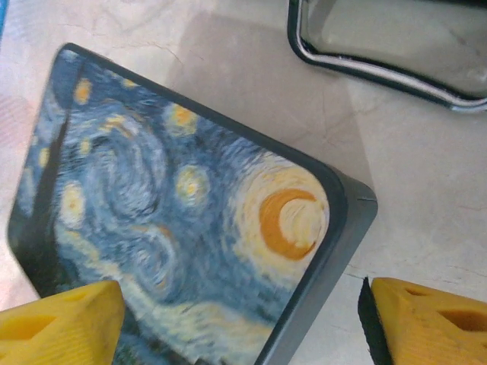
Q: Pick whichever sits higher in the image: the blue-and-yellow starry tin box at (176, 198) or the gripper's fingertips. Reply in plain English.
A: The blue-and-yellow starry tin box at (176, 198) is higher in the image.
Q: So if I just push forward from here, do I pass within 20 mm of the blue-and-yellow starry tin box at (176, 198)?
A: Nope
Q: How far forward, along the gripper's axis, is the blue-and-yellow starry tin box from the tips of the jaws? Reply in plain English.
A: 27 mm in the pointing direction.
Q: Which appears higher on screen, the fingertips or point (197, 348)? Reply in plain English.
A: In the image, the fingertips appear higher than point (197, 348).
